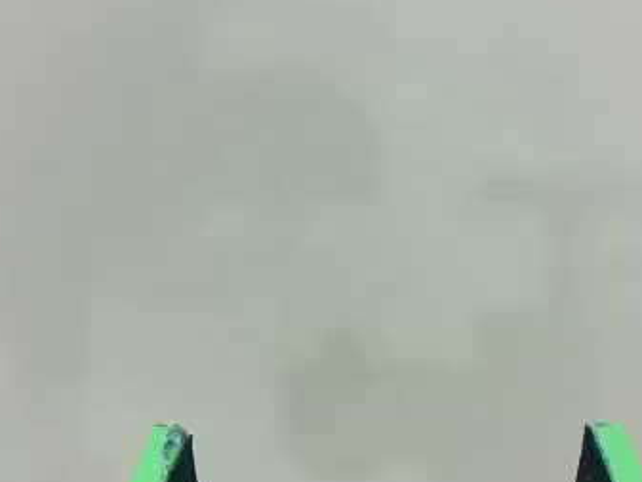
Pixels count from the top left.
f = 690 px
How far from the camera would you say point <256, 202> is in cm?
26.5
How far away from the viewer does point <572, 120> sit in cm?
28.4
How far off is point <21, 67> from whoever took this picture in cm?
26.2
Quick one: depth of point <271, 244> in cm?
26.4
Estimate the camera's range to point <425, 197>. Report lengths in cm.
27.2
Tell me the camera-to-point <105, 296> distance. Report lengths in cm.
25.5
